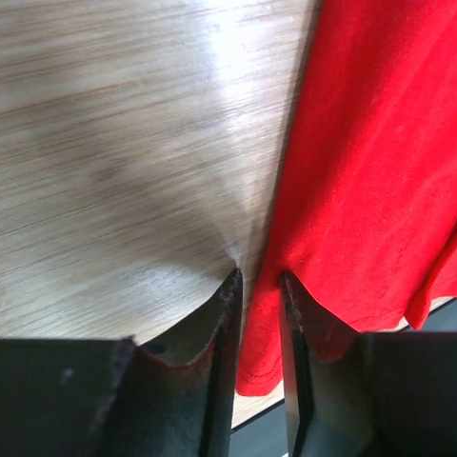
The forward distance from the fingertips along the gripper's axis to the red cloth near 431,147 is 2.0 inches.
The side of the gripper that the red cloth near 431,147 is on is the right.
